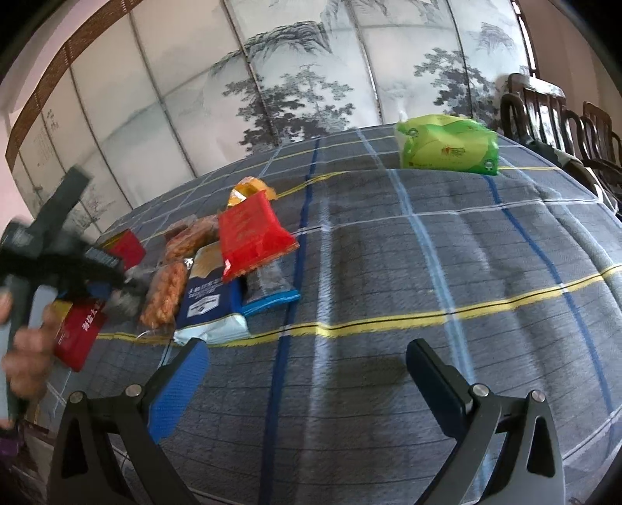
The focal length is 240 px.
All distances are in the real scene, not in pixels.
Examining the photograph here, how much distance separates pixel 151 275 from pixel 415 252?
0.302 metres

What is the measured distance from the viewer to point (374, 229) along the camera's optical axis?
0.644 ft

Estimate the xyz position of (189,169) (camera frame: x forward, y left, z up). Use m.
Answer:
(1.083, 0.622, 0.527)

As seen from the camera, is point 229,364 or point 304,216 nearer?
point 229,364

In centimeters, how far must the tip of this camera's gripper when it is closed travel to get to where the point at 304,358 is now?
1.5

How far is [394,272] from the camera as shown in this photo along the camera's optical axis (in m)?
0.156

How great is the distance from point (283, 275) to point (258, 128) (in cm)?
99.7

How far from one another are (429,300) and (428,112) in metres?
1.166

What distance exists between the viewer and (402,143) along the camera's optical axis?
9.91 inches

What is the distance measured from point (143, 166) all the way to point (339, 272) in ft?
4.526

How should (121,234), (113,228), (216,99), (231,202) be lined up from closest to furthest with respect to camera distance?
(231,202) → (121,234) → (113,228) → (216,99)

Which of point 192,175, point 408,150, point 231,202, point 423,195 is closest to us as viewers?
point 423,195

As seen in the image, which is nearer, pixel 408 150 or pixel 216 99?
pixel 408 150

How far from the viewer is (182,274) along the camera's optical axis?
0.211m

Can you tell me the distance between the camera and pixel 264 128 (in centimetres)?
93.0

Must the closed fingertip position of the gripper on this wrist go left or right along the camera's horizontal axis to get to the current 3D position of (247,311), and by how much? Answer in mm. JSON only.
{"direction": "left", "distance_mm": 43}

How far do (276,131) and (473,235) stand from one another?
101.2cm

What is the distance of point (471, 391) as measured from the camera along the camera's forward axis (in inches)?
2.30

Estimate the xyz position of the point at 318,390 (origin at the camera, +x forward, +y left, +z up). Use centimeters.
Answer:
(11.3, -0.6, -6.4)

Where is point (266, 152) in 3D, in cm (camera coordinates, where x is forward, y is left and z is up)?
(58.1, 10.7, 31.1)

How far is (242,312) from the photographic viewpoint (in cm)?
16.2

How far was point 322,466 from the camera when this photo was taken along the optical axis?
0.082 m

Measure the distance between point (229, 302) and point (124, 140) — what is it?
139.4 centimetres

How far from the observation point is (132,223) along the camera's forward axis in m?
0.544

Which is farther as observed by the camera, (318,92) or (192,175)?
(192,175)

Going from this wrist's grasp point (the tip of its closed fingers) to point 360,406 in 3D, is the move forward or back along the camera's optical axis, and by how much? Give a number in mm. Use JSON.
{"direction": "back", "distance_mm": 29}

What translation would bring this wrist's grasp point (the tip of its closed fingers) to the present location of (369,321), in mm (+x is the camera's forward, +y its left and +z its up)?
(6, -36, 6)
